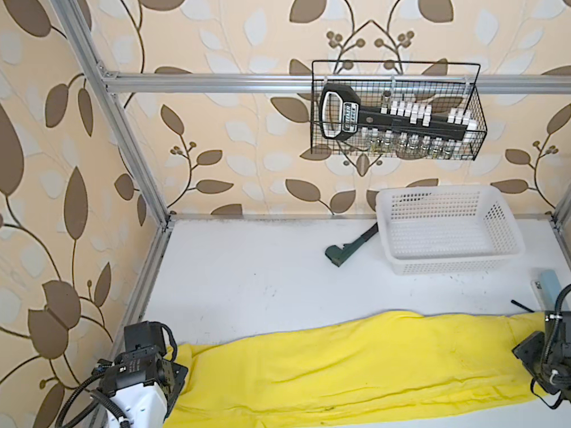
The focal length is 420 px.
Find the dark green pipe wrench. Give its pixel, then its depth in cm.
(337, 255), 112.8 cm
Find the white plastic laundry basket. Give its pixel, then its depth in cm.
(446, 229), 120.7 cm
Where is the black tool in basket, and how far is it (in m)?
(343, 115), 0.866 m
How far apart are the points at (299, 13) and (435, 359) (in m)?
0.781
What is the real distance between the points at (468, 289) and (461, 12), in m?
0.625
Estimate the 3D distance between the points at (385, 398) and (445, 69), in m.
0.727
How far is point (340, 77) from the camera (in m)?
0.934
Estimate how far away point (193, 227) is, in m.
1.225
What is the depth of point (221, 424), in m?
0.854
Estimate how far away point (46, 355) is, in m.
0.781
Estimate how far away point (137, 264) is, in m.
1.173
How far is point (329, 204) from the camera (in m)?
1.240
